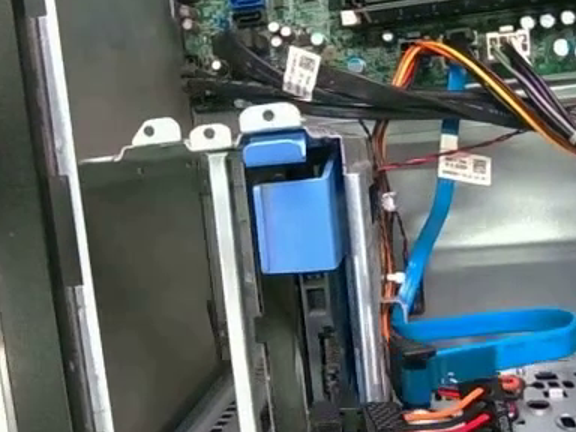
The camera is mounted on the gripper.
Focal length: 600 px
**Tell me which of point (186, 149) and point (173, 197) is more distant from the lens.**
point (173, 197)

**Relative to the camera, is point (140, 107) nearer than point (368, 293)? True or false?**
false

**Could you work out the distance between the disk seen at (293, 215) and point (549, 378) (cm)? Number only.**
20.0

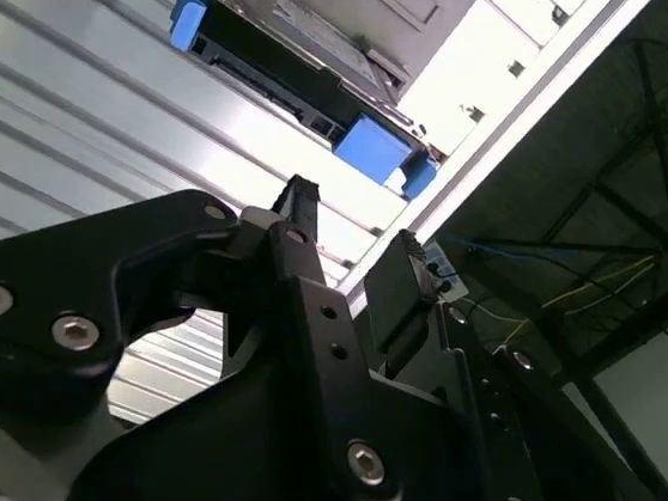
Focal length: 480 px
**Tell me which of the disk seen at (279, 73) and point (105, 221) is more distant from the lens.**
disk seen at (279, 73)

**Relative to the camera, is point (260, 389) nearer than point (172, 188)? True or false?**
true

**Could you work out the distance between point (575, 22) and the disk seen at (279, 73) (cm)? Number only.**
24.9

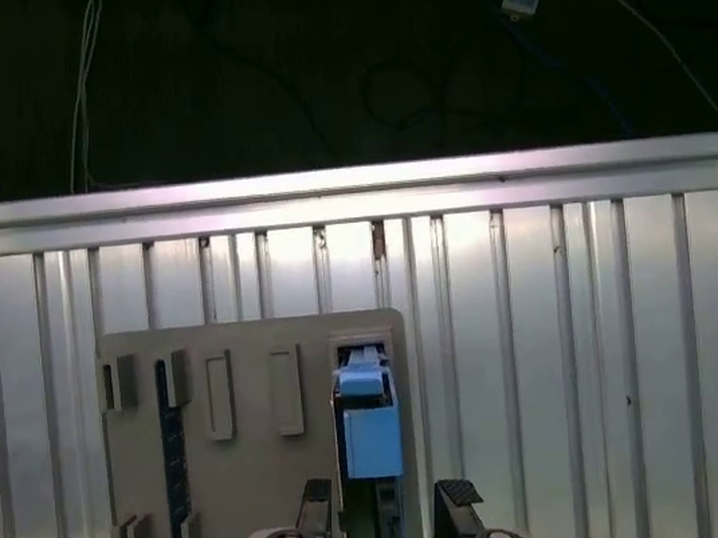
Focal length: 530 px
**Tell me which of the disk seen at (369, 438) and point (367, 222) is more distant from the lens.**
point (367, 222)

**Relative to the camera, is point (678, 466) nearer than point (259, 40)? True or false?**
true

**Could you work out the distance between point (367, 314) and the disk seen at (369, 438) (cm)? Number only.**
15.7

